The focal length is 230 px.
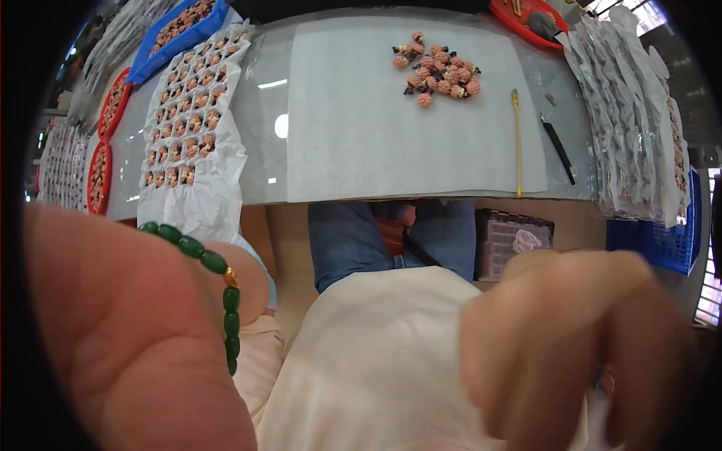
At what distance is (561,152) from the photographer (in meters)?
0.29

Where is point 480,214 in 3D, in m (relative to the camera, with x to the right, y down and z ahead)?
(0.468, -0.045, 0.983)

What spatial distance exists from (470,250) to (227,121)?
0.53 metres

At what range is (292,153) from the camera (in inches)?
11.85

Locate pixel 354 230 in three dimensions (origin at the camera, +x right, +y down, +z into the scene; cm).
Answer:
(-4.7, 1.2, 48.8)

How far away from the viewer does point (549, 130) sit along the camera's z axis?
0.948 feet

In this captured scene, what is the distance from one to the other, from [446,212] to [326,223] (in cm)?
26.8

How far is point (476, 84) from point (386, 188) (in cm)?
20.5

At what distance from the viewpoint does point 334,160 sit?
300mm

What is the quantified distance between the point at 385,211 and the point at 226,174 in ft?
1.60

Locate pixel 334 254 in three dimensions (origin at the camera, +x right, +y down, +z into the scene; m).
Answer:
(-0.087, 0.061, 0.469)

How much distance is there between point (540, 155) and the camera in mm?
295

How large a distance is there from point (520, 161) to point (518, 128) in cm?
5.4

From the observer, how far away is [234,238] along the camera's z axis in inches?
9.02

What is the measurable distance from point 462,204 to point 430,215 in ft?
0.26

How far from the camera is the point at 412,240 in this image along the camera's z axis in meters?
0.51

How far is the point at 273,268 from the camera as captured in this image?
1046 millimetres

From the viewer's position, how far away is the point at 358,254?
483 mm
